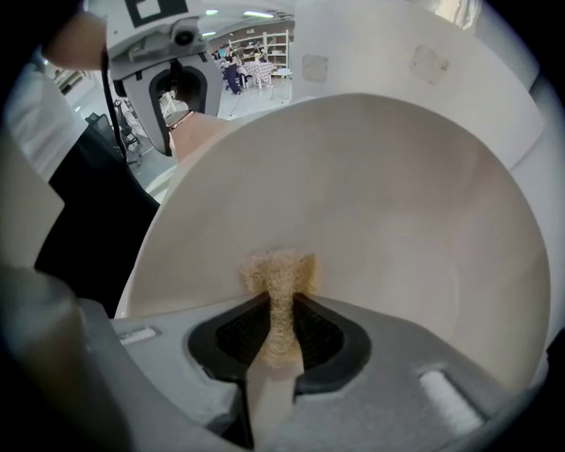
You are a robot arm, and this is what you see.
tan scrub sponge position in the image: (278,274)
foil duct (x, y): Not visible
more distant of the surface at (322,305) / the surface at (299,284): The surface at (299,284)
